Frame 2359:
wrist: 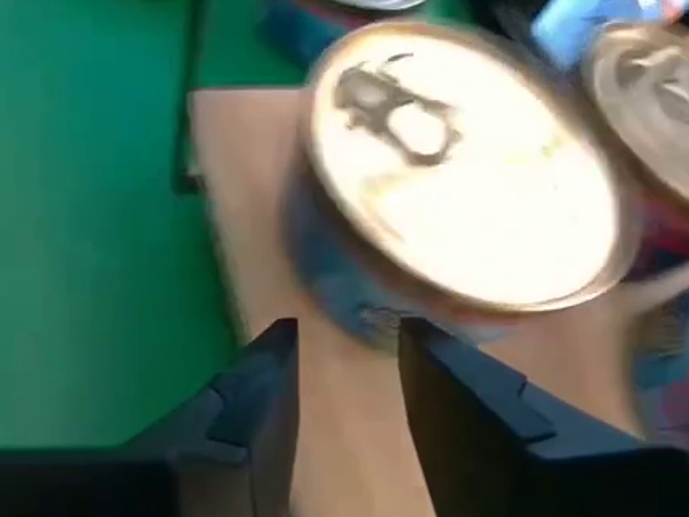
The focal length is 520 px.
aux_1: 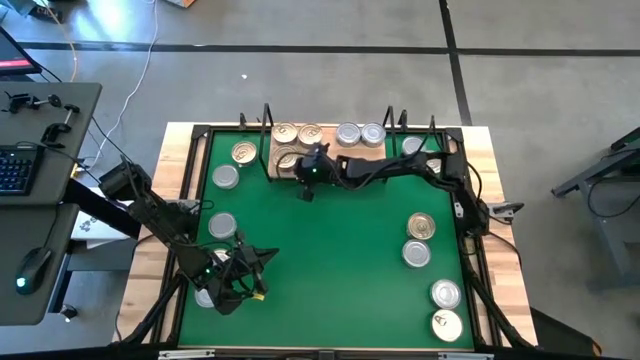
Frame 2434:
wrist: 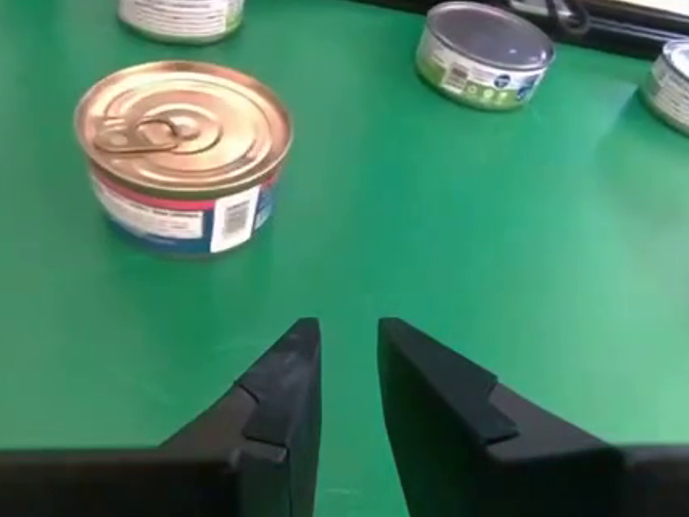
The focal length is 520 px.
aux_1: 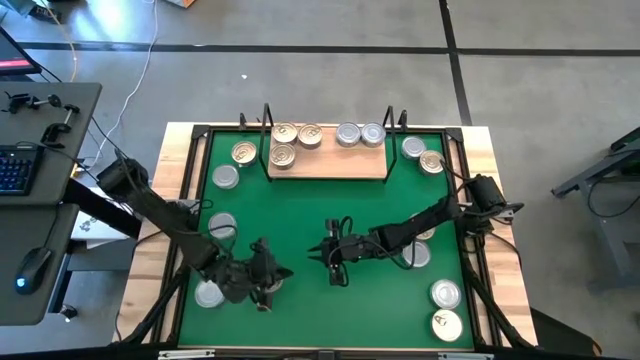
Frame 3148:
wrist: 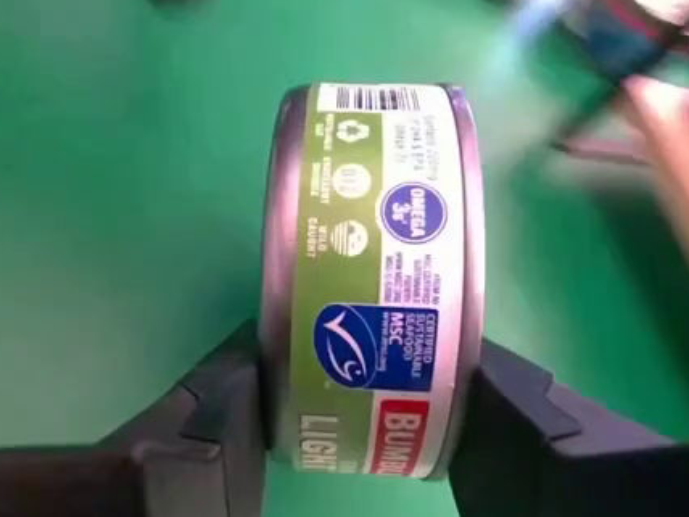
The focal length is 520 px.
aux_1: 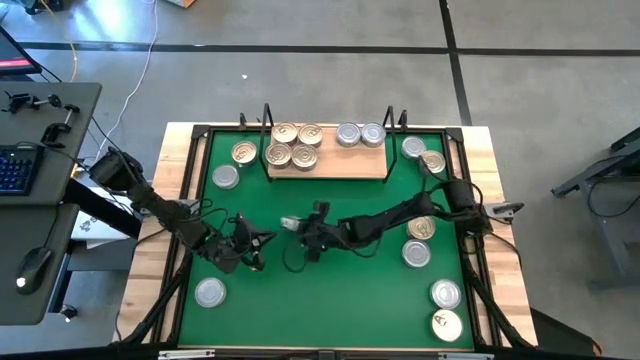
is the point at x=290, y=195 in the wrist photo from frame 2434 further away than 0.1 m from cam Yep.
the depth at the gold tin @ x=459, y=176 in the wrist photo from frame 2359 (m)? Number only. 0.119
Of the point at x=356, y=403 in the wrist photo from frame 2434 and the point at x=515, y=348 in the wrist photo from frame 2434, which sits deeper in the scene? point at x=515, y=348 in the wrist photo from frame 2434
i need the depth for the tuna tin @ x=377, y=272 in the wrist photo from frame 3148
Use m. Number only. 0.080
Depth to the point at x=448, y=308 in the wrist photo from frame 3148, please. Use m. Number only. 0.082
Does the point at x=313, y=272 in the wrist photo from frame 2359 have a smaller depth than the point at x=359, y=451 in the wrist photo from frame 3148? Nope.
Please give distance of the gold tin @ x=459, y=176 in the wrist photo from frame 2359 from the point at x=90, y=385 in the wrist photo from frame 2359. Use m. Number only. 0.120
